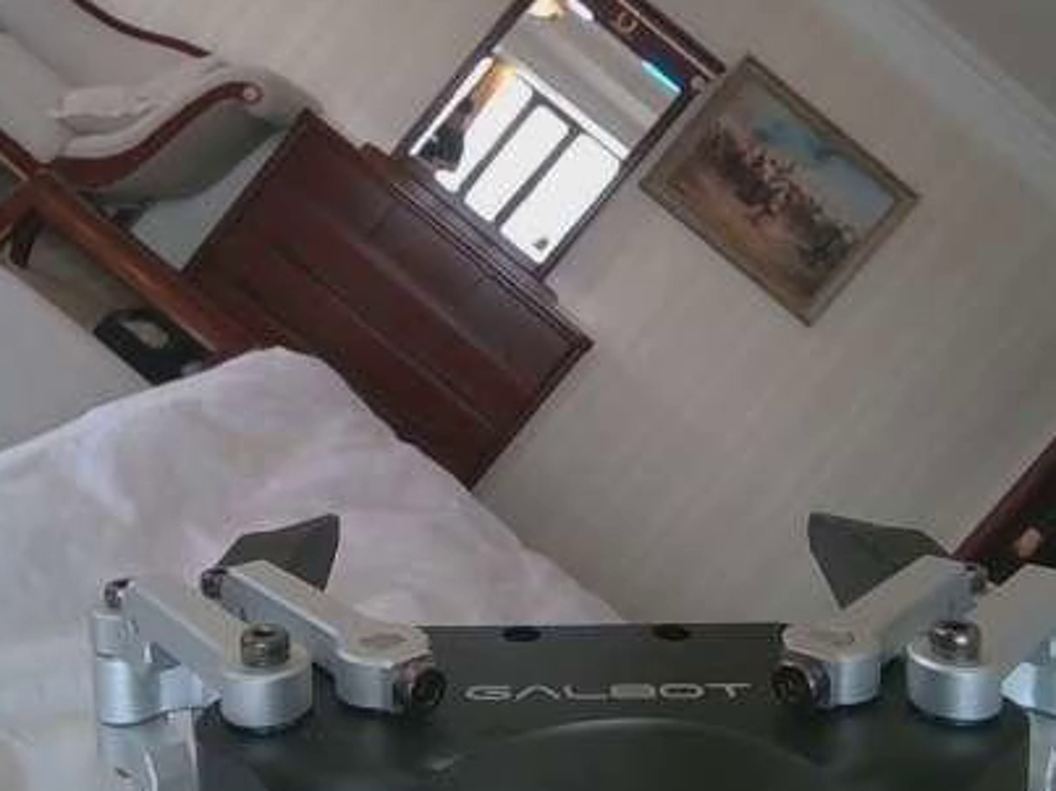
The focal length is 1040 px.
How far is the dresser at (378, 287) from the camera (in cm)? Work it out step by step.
Physical size ≈ 114.3 cm
Edges: (249, 187), (533, 407)
Apparent size = √((533 − 249)² + (407 − 187)²) = 359 px
Distance from the camera = focal length × physical size ÷ apparent size = 1040 × 114.3 ÷ 359 = 331.1 cm
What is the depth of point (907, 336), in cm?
373.6
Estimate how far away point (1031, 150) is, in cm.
366.9
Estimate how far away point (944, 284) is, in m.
3.722
